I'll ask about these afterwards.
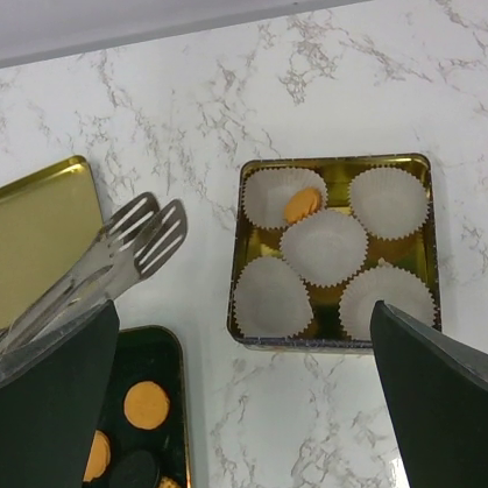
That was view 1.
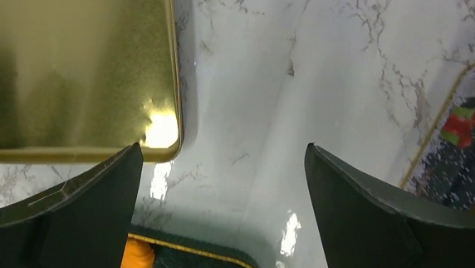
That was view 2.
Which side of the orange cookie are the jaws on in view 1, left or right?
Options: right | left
right
